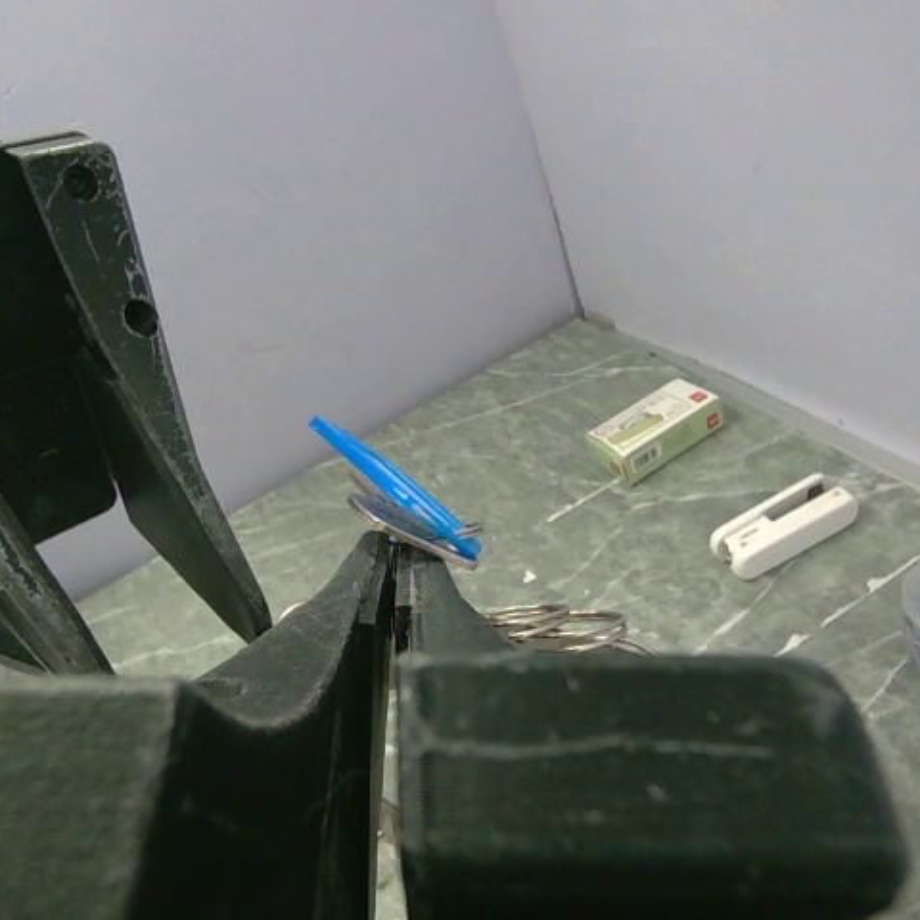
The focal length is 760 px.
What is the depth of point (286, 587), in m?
0.729
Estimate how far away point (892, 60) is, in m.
0.445
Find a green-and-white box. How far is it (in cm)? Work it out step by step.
Location: (660, 426)
Edges: (602, 463), (714, 395)
Size in pixels = √((714 - 602)² + (463 - 395)²) = 131 px
Real size ≈ 11.6 cm
Distance from the camera = focal length · real size / size in pixels = 760 · 11.6 / 131 = 67.3 cm
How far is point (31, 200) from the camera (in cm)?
17.1
